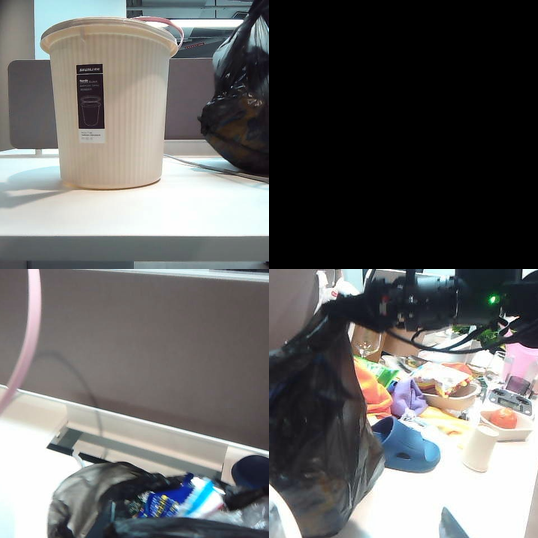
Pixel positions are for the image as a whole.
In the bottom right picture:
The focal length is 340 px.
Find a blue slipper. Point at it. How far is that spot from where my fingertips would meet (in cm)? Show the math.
Where the fingertips would meet: at (357, 520), depth ≈ 9.5 cm
Blue slipper: at (407, 444), depth ≈ 74.6 cm
Forward = object depth - fingertip depth = 74.6 - 9.5 = 65.1 cm
Right of the fingertips ≈ 4.5 cm
Down from the fingertips ≈ 9.4 cm
Total distance = √(forward² + right² + down²) = √(65.1² + 4.5² + 9.4²) = 65.9 cm
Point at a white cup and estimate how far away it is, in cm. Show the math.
Location: (479, 447)
Edge pixels: (471, 470), (487, 426)
Span in pixels = √((487 - 471)² + (470 - 426)²) = 47 px
Physical span ≈ 11.2 cm
Distance = focal length · physical span / span in pixels = 340 · 11.2 / 47 = 81.0 cm
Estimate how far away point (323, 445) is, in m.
0.423
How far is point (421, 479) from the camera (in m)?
0.737
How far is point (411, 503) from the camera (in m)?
0.658
